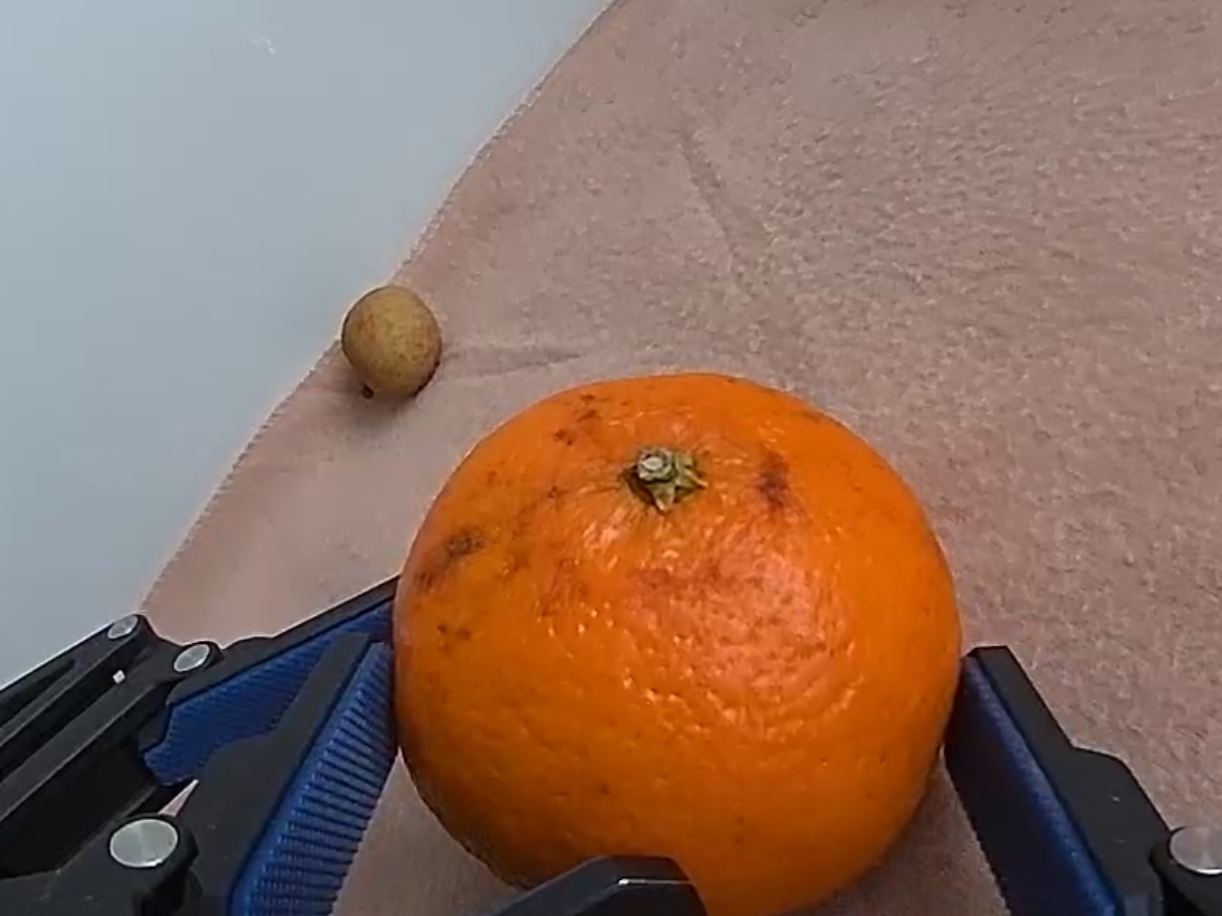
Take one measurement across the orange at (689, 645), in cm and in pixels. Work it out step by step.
Physical size ≈ 6.7 cm
Endpoints: (399, 579), (951, 706)
Apparent size = sqrt((951 - 399)^2 + (706 - 579)^2) = 566 px
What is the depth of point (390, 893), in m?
0.168
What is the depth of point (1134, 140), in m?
0.154
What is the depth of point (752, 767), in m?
0.092
